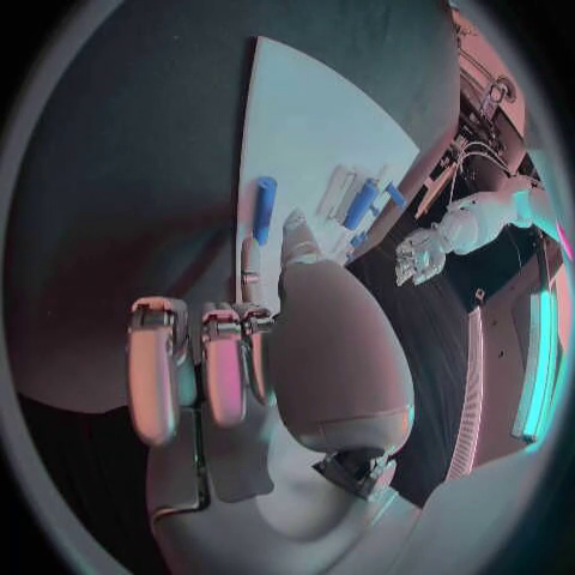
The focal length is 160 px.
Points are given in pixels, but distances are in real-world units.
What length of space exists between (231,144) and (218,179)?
0.067 feet

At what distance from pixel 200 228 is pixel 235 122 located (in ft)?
0.212

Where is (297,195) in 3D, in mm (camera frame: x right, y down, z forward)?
(13, -71, 150)

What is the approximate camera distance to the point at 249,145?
0.087 metres

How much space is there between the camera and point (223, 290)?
0.188m

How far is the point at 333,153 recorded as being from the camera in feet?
0.434

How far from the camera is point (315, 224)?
0.212m

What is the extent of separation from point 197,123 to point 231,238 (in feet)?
0.282

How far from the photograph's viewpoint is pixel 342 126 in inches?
4.39

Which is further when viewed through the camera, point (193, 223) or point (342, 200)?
point (342, 200)

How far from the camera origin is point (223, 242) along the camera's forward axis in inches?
5.34

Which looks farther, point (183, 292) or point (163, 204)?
point (183, 292)

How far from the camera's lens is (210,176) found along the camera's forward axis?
8.8 centimetres

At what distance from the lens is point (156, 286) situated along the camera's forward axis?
0.377 feet

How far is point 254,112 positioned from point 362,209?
0.538 ft

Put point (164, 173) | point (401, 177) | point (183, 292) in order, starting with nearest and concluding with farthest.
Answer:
point (164, 173), point (183, 292), point (401, 177)

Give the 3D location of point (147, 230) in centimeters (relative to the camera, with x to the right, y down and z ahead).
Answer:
(-8.9, -2.9, 8.2)

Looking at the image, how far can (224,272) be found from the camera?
166 millimetres

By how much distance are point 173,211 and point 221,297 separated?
11.9 cm

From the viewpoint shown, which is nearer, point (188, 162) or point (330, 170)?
point (188, 162)

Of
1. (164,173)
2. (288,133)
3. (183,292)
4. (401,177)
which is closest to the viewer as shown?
(164,173)

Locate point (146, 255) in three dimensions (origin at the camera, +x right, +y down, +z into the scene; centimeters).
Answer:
(-9.9, -1.8, 9.2)

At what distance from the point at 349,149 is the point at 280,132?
0.089 meters
